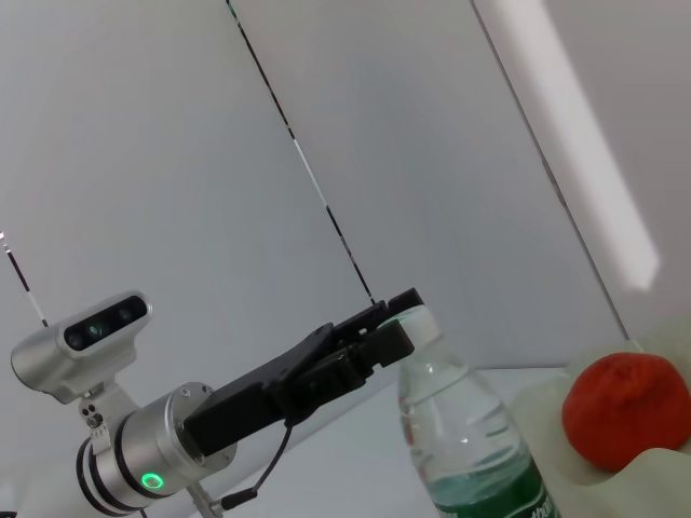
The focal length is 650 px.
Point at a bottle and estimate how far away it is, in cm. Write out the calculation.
Position in the image: (464, 433)
Edges: (410, 450), (503, 403)
Size in pixels = √((503 − 410)² + (450 − 403)²) = 104 px
Physical size ≈ 5.7 cm
Depth = focal length × physical size / size in pixels = 650 × 5.7 / 104 = 35.6 cm
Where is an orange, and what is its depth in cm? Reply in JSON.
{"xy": [626, 410], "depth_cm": 43.6}
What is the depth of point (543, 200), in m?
0.654
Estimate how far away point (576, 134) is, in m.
0.594
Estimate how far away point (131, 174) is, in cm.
88.3
